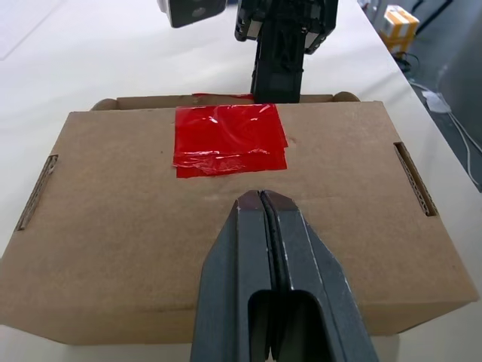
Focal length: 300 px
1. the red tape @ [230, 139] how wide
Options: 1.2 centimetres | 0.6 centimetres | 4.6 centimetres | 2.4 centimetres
4.6 centimetres
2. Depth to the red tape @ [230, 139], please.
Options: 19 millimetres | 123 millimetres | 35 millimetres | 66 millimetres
123 millimetres
